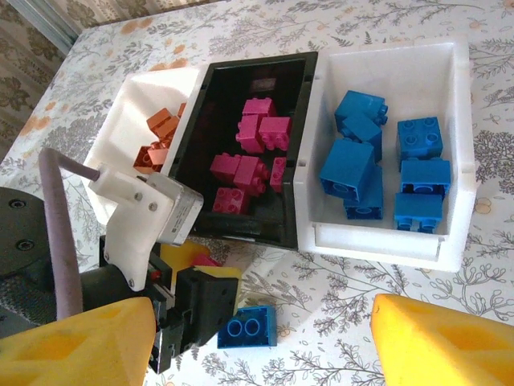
<question>The pink brick at <275, 128> left or right of gripper?</question>
<answer>right</answer>
<question>Is the blue brick at <252, 329> located at a straight-line distance of at most 20 in from the gripper's fingertips? (Y/N)</question>
<answer>Y</answer>
<question>If someone slid the blue brick at <252, 329> over to the pink brick at <275, 128>, would it travel up or down in the frame?</question>
<answer>up</answer>
